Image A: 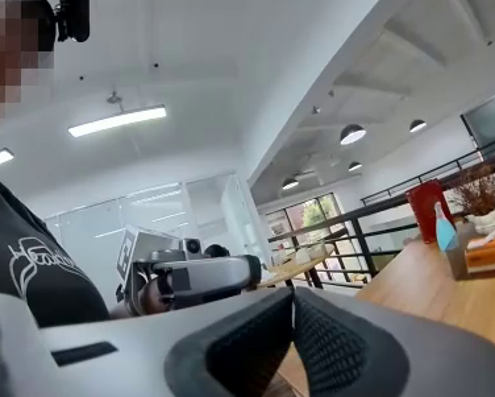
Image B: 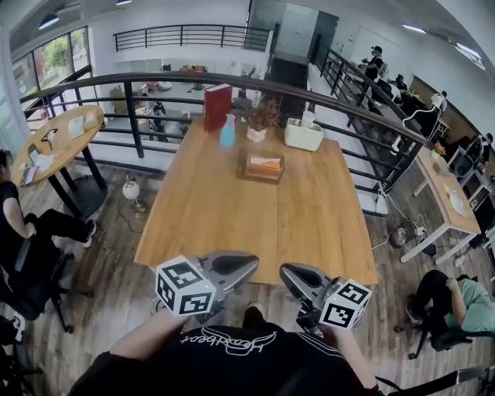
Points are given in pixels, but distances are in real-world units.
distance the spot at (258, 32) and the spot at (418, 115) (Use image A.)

around 18.9 feet

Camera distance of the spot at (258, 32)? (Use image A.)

around 7.2 feet

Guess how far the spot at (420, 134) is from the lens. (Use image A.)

around 15.7 feet

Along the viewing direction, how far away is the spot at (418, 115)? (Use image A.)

around 14.9 feet

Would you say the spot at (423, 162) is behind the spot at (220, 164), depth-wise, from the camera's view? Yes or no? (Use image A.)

yes

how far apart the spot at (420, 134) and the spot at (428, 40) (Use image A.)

around 10.8 feet

